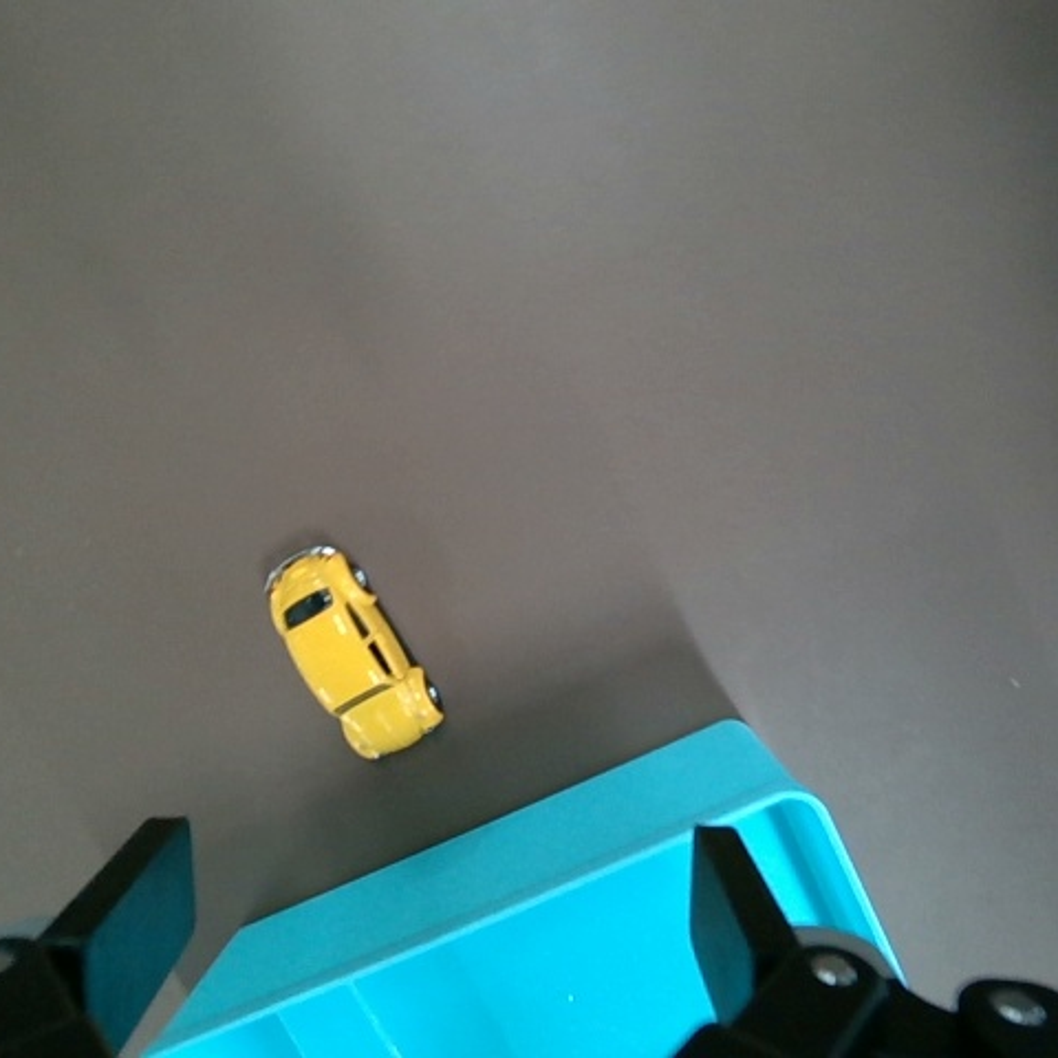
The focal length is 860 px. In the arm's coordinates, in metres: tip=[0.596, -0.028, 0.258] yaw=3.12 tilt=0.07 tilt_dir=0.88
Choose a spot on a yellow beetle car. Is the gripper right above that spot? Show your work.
Yellow beetle car: at (347, 649)
Where the gripper would land: (500, 566)
Offset right in the picture ≈ -0.070 m
Offset up in the picture ≈ -0.032 m
Picture right, in the arm's axes = (cos(yaw), sin(yaw)) = (cos(3.12), sin(3.12)) = (-1.000, 0.022)
Picture up, in the arm's axes = (-sin(yaw), cos(yaw)) = (-0.022, -1.000)
Move = offset right · picture right + offset up · picture up = -0.070 · (-1.000, 0.022) + (-0.032) · (-0.022, -1.000) = (0.071, 0.030) m
New position = tip + move = (0.596, -0.028) + (0.071, 0.030) = (0.667, 0.002) m
Length of the move = √(0.071² + 0.030²) = 0.077 m
Lined up (within 0.02 m)? 0.077 ≥ 0.02, so no
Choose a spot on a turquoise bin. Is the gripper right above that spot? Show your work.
Turquoise bin: at (527, 937)
Where the gripper would land: (500, 566)
Offset right in the picture ≈ 0.011 m
Offset up in the picture ≈ -0.206 m
Picture right, in the arm's axes = (cos(yaw), sin(yaw)) = (cos(3.12), sin(3.12)) = (-1.000, 0.022)
Picture up, in the arm's axes = (-sin(yaw), cos(yaw)) = (-0.022, -1.000)
Move = offset right · picture right + offset up · picture up = 0.011 · (-1.000, 0.022) + (-0.206) · (-0.022, -1.000) = (-0.006, 0.206) m
New position = tip + move = (0.596, -0.028) + (-0.006, 0.206) = (0.590, 0.178) m
Length of the move = √((-0.006)² + 0.206²) = 0.206 m
Lined up (within 0.02 m)? 0.206 ≥ 0.02, so no
